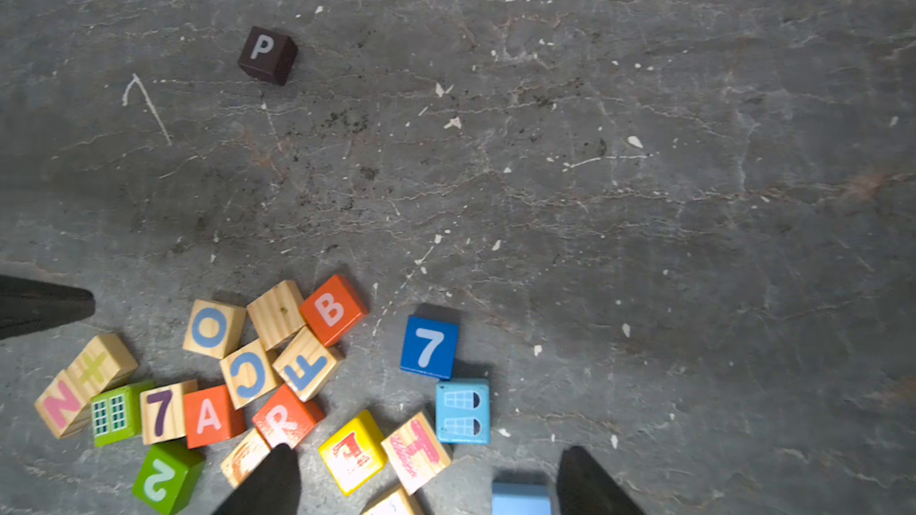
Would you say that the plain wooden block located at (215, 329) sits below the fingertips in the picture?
No.

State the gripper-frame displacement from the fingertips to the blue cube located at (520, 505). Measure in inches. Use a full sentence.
To land the fingertips on the blue cube located at (520, 505), translate the gripper 1.7 inches right, 4.6 inches down and 2.3 inches forward.

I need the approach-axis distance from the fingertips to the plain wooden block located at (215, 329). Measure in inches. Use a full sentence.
Looking down the gripper's axis, the fingertips are behind the plain wooden block located at (215, 329) by 5.1 inches.

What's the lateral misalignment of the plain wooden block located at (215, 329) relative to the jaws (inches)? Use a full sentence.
Centering the tool tip on the plain wooden block located at (215, 329) calls for a sideways translation of 5.4 inches left.

